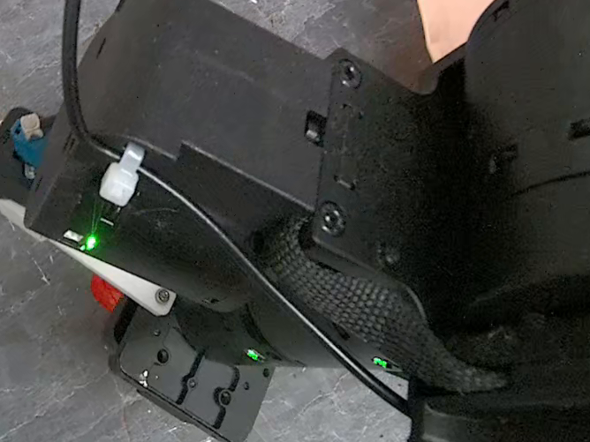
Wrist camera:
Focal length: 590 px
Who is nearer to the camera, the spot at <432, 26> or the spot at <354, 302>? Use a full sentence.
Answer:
Looking at the spot at <432, 26> and the spot at <354, 302>, what sits nearer the lens is the spot at <354, 302>.
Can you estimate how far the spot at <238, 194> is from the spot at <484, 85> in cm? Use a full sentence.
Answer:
In the real scene, the spot at <484, 85> and the spot at <238, 194> are separated by 6.4 cm, point to point.
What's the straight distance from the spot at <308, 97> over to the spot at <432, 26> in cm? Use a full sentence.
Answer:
The estimated distance from the spot at <432, 26> to the spot at <308, 97> is 28.7 cm.
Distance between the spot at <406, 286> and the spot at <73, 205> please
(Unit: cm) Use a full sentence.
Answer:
The Euclidean distance from the spot at <406, 286> to the spot at <73, 205> measures 8.2 cm.
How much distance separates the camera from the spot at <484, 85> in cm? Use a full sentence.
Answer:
The z-distance from the camera to the spot at <484, 85> is 15.5 cm.
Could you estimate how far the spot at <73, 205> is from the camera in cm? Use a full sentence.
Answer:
The spot at <73, 205> has a depth from the camera of 14.2 cm.
